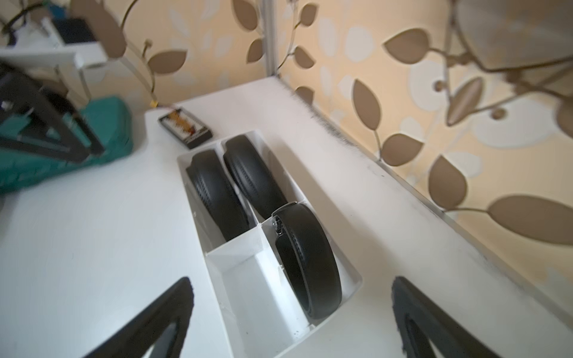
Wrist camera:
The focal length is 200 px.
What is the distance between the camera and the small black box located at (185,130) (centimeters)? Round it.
52 cm
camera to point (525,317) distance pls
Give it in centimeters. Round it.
29 cm
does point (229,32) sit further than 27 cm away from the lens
yes
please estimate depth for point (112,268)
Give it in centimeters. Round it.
32 cm
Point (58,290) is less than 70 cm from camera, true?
yes
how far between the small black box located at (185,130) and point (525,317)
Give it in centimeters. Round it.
71 cm
